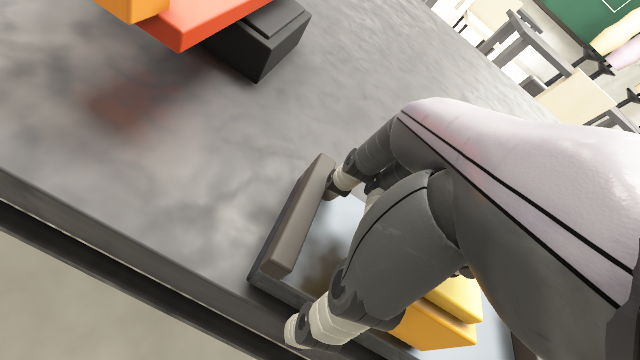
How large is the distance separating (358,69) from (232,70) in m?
0.192

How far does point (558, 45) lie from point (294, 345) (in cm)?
754.1

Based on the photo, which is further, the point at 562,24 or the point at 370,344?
the point at 562,24

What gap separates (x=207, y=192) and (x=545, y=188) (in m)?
0.176

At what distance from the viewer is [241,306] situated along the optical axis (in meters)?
0.169

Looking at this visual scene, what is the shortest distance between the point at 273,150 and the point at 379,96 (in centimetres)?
20.5

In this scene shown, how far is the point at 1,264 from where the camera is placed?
2.143 feet

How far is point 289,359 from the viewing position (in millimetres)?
199

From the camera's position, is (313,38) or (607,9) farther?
(607,9)

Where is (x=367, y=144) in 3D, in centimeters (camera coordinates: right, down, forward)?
(2.4, -1.8, 14.4)

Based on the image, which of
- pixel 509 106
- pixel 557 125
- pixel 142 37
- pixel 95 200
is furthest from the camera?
pixel 509 106

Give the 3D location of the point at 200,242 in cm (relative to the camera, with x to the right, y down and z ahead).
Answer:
(-7.0, 3.7, 16.6)

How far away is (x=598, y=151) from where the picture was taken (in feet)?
0.156

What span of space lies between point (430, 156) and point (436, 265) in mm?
31

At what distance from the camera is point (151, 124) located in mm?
190

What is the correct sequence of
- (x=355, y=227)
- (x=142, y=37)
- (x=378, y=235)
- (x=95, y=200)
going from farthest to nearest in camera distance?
(x=142, y=37)
(x=355, y=227)
(x=95, y=200)
(x=378, y=235)

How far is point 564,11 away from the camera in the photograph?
4.964 m

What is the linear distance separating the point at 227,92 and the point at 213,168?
0.080m

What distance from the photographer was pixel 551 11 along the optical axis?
4.969m

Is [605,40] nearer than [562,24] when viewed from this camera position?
Yes

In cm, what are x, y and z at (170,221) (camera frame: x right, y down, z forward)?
(-8.6, 2.4, 16.4)

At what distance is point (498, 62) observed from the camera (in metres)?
2.290

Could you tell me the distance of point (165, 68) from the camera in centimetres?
22.1
